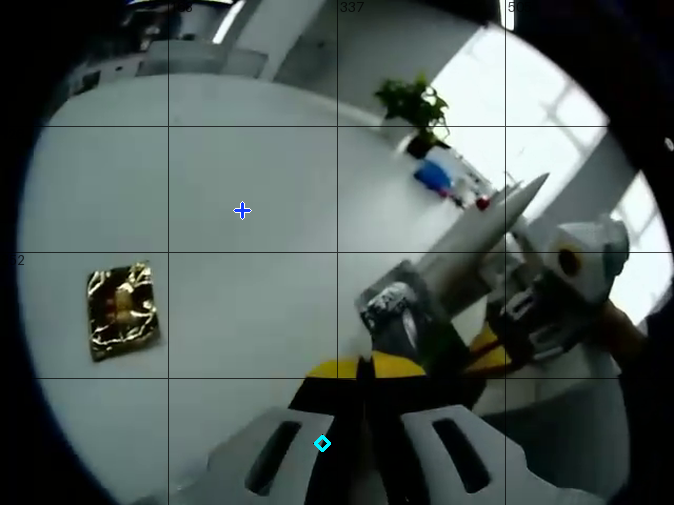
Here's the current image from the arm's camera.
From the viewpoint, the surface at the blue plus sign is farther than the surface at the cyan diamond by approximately 149 mm.
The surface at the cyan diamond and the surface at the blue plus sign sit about 205 mm from each other.
